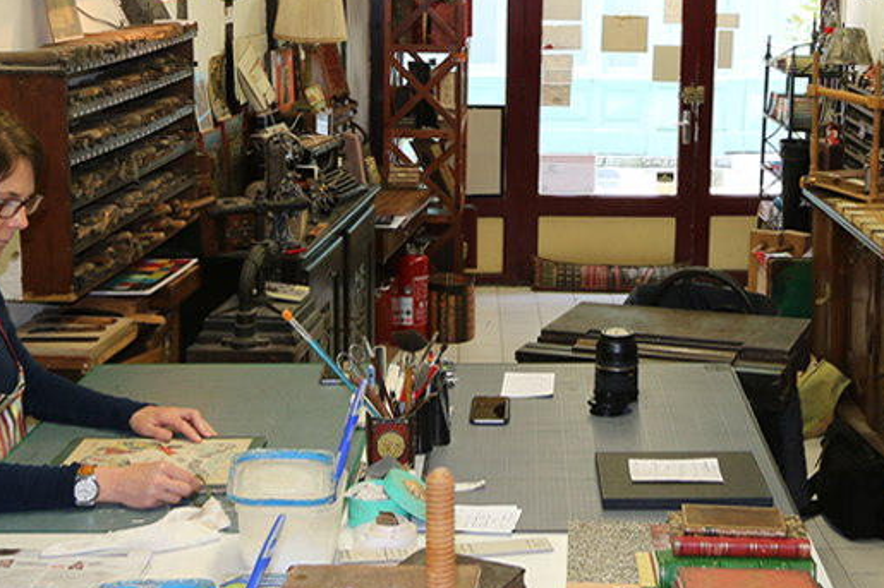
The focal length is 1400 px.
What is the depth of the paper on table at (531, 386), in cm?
367.2
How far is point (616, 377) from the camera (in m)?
3.426
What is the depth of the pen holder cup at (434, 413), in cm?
314.8
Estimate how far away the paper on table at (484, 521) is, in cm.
275.6
